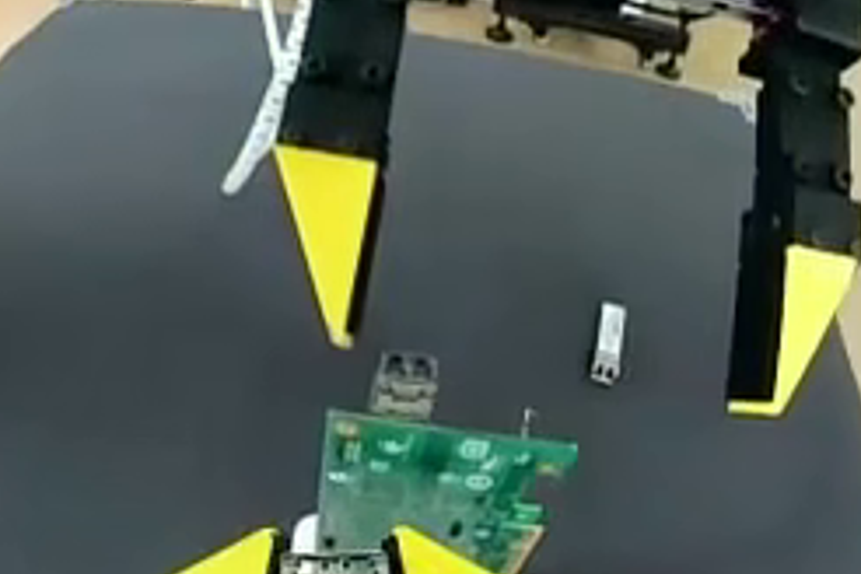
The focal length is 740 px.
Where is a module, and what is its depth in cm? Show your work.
Location: (428, 477)
Edges: (323, 480), (542, 509)
Span in pixels = √((542 − 323)² + (509 − 480)²) = 221 px
Physical span ≈ 6.4 cm
Distance = focal length × physical span ÷ span in pixels = 740 × 6.4 ÷ 221 = 21.4 cm
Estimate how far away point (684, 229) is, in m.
0.49
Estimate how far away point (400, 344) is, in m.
0.40
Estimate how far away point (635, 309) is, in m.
0.43
